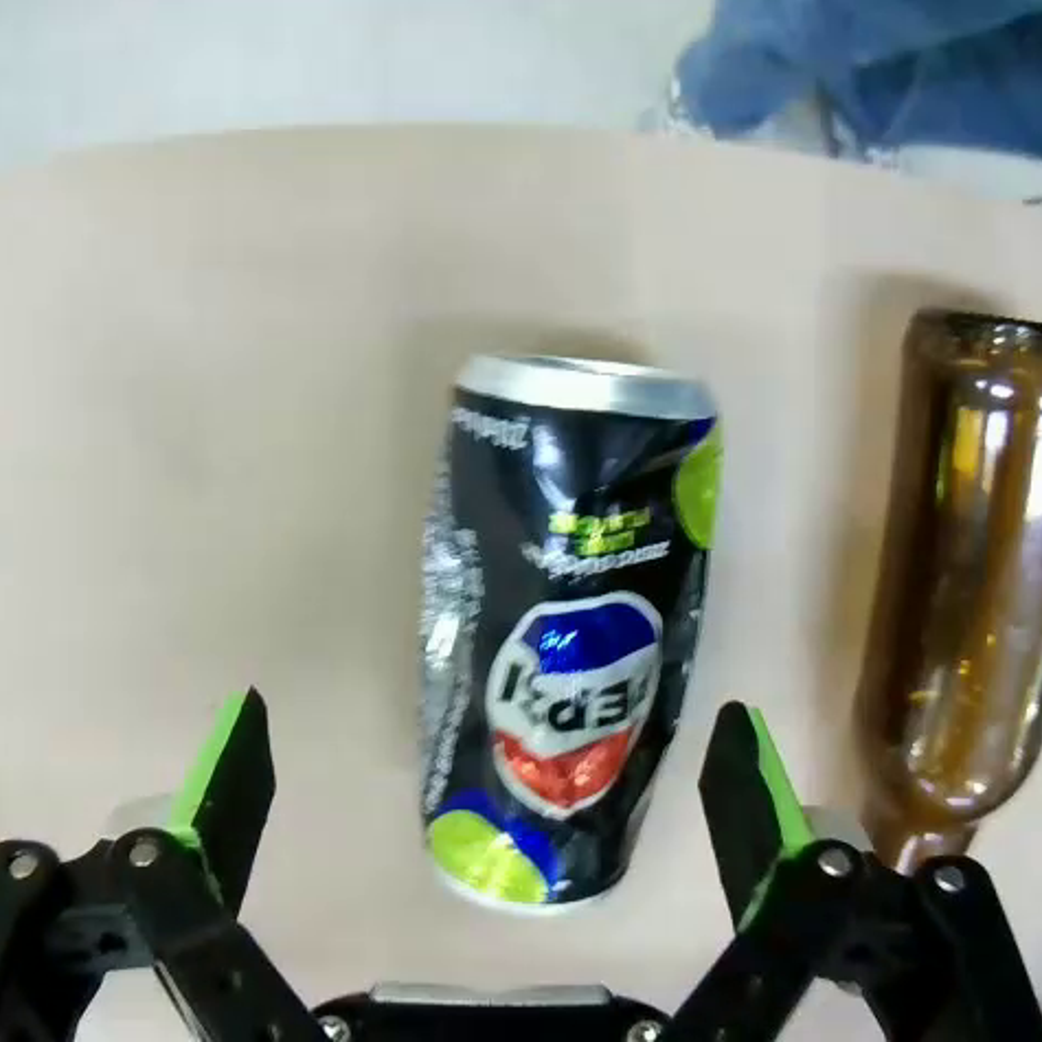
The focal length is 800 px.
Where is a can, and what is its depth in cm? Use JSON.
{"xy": [569, 525], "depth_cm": 13.6}
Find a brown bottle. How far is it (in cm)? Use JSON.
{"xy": [1007, 400], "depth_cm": 12.6}
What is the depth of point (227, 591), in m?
0.196
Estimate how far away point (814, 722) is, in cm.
19.8
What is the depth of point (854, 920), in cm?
8.7
